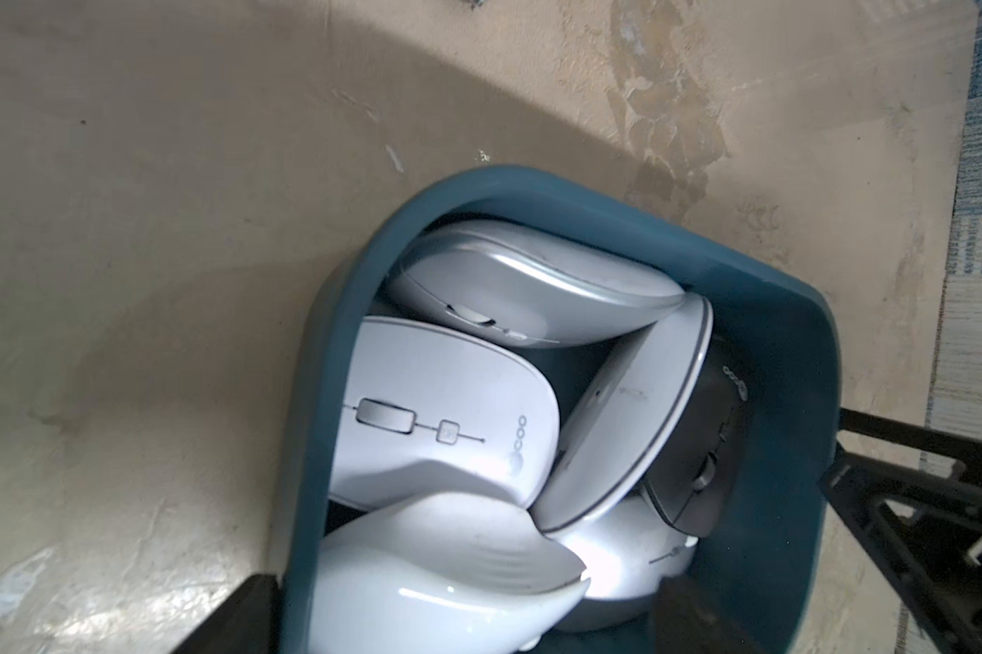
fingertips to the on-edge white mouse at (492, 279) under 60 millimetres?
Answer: no
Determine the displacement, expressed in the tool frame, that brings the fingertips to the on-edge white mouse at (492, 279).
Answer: right by 5 millimetres, up by 39 millimetres and forward by 65 millimetres
